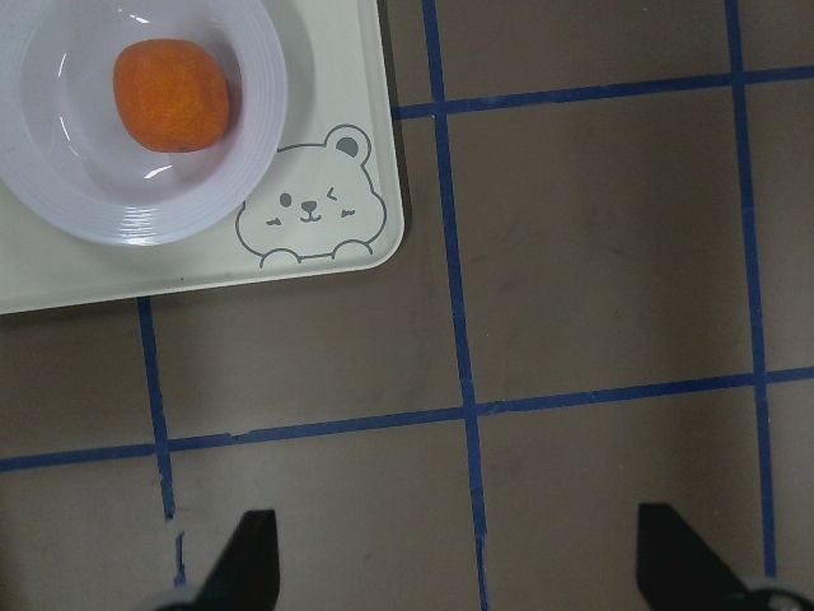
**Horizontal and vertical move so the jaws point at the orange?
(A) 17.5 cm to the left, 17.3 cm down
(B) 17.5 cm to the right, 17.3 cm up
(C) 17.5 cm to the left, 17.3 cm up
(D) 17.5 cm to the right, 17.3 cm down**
(C)

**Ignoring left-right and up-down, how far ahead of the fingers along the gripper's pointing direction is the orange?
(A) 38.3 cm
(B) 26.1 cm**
(B)

